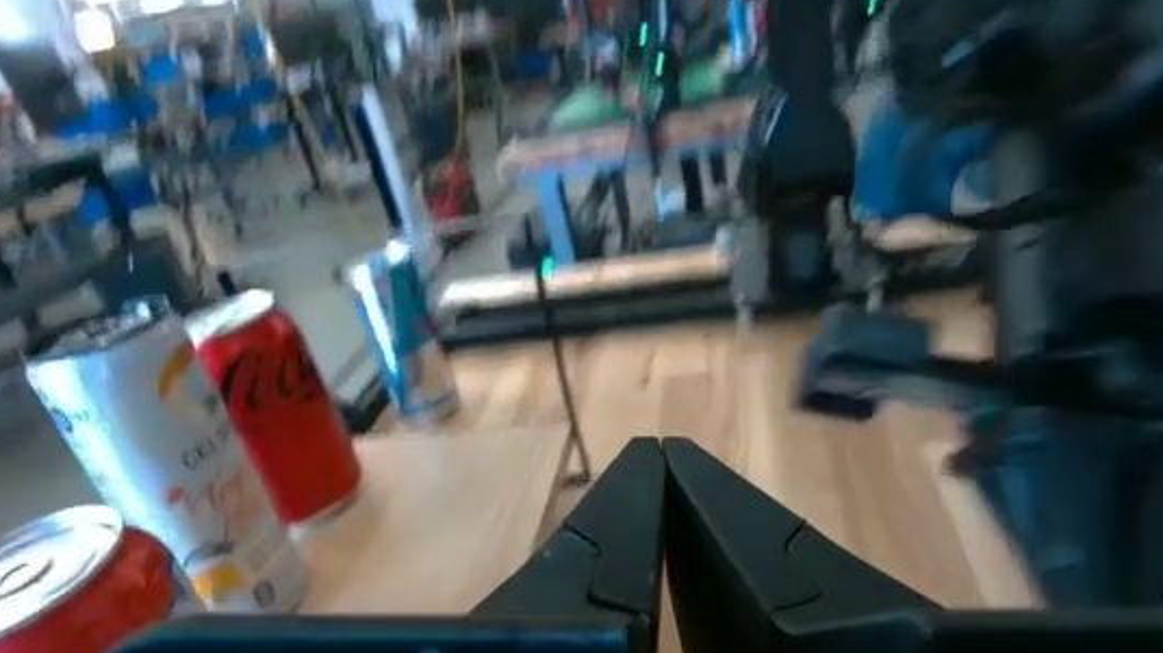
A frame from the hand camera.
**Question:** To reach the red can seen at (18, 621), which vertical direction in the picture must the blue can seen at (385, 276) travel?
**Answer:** down

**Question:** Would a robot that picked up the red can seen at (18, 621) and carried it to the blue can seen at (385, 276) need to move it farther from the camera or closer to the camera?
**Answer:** farther

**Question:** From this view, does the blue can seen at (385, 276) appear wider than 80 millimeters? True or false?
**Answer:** False.

